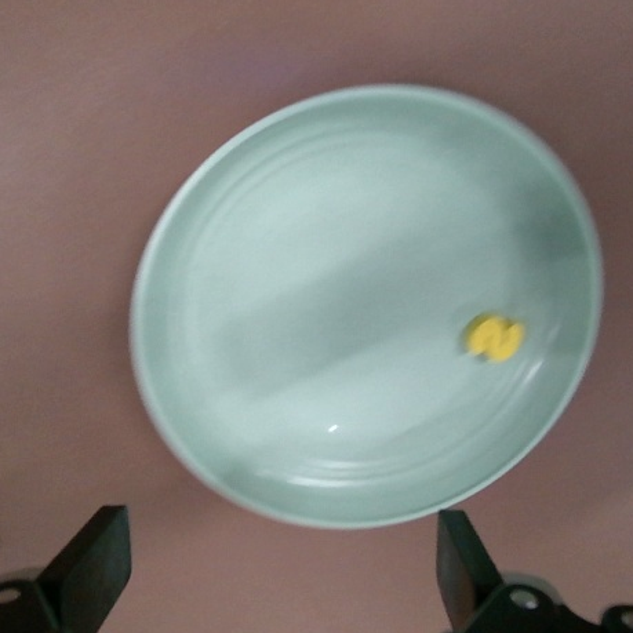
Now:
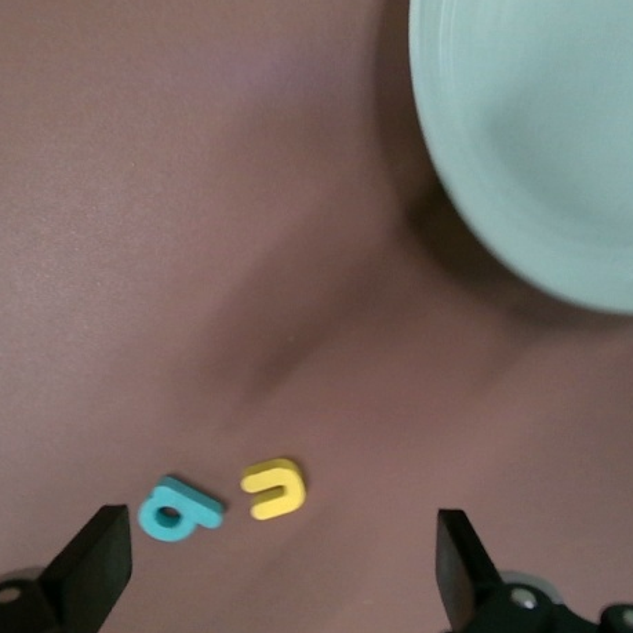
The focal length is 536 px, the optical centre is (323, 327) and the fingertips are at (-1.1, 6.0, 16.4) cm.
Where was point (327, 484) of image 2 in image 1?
[13, 551]
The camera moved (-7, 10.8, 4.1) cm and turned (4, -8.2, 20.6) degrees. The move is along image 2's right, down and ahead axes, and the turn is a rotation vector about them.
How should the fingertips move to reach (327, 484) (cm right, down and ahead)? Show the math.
Same point in image 1: (13, 551)
Lens distortion: small
With the camera's turn undone = (13, 551) rotated by (-4, 8.2, -20.6) degrees = (197, 662)
Shift in y = 662 - 484 = 178 px
Pixels from centre = 662 - 327 = 335 px
Depth = (focal length * move down - pixels from centre * move ahead) / shift = (536 * 10.8 - 335 * 4.1) / 178 = (5788.8 - 1373.5) / 178 = 4415.3 / 178 = 24.8 cm
Right of the camera = (x - centre x) * depth / focal length = (327 - 323) * 24.8 / 536 = 0.2 cm
Down from the camera = (y - centre y) * depth / focal length = (484 - 327) * 24.8 / 536 = 7.3 cm
Offset = (right, down, depth) - fingertips = (0.2, 7.3, 24.8) - (-1.1, 6.0, 16.4) = (1.3, 1.3, 8.4) cm
Is that point where the fingertips would close? no
